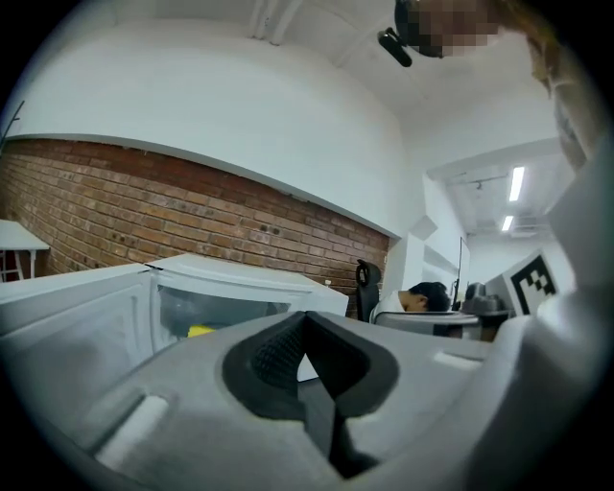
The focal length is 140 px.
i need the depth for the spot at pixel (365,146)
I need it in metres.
0.990 m
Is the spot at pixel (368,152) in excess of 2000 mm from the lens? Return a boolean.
false
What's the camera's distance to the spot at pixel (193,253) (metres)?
0.602 m
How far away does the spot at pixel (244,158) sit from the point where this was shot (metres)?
0.592 m
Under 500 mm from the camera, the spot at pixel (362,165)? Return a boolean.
false
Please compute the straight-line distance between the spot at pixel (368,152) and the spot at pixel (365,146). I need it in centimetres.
6.3 cm
